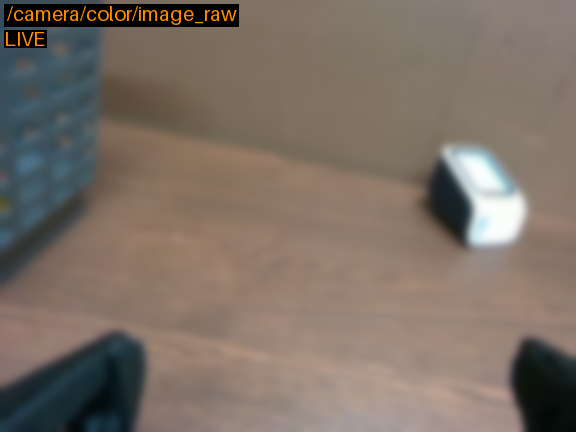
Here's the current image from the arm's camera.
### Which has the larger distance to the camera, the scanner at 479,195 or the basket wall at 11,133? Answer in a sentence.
Between the basket wall at 11,133 and the scanner at 479,195, the one that lies farther from the camera is the scanner.

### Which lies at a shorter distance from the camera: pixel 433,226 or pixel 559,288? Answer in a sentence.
Of pixel 433,226 and pixel 559,288, the one in front from the camera's view is pixel 559,288.

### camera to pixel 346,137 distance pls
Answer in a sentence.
The depth of pixel 346,137 is 60.6 cm.

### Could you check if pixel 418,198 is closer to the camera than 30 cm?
no

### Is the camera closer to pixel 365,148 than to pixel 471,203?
no

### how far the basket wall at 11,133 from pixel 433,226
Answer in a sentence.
The actual distance between the basket wall at 11,133 and pixel 433,226 is close to 44.9 cm.

